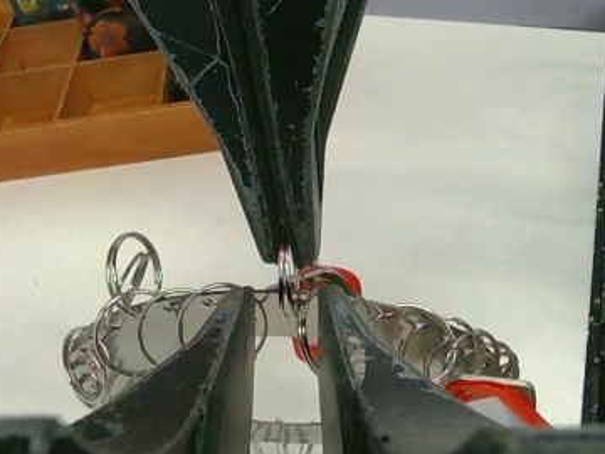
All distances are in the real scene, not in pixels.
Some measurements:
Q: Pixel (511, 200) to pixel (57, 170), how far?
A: roughly 361 mm
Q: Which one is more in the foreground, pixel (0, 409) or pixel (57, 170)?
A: pixel (0, 409)
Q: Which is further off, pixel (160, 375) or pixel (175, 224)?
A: pixel (175, 224)
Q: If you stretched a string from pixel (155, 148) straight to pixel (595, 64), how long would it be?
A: roughly 383 mm
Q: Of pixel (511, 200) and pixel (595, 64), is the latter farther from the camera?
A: yes
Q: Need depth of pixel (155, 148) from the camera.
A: roughly 534 mm
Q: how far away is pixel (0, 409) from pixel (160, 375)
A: roughly 353 mm
